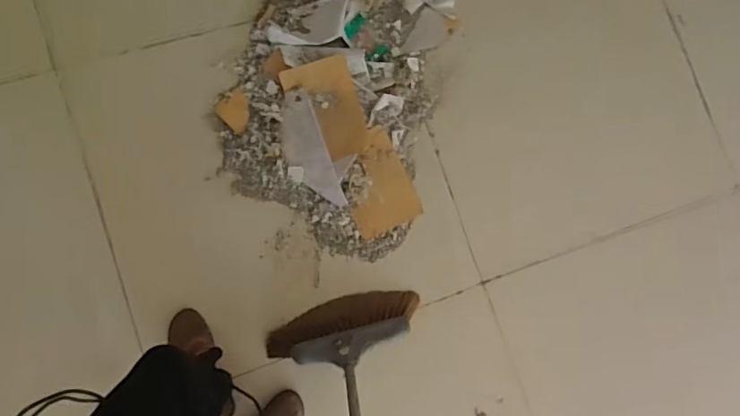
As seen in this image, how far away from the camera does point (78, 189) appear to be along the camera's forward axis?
1.227 metres

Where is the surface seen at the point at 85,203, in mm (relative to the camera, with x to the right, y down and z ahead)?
(-657, -9, 1225)

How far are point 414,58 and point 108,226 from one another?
2.831 feet

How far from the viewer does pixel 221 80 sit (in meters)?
1.352

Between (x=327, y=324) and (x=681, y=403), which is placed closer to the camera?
(x=327, y=324)

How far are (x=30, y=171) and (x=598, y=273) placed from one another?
1.374 metres

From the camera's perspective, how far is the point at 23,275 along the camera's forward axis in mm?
1101

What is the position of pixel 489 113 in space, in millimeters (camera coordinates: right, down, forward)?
(307, -242, 1361)

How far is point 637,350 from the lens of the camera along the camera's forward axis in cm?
138.2

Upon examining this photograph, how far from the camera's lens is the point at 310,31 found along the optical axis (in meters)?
1.336

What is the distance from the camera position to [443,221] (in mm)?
1347

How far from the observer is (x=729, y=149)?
148.8 centimetres

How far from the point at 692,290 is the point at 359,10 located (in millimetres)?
1119

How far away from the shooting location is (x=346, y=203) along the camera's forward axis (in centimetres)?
129.5

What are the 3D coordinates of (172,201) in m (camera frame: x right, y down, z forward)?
(-0.478, -0.016, 1.283)

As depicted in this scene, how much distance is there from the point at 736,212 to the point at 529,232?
0.591 m

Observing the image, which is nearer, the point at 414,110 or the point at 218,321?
the point at 218,321

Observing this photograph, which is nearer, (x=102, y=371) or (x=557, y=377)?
(x=102, y=371)

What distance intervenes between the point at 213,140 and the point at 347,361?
62.8 cm

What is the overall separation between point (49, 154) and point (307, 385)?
0.795 meters

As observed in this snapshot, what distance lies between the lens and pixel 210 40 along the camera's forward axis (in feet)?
4.431
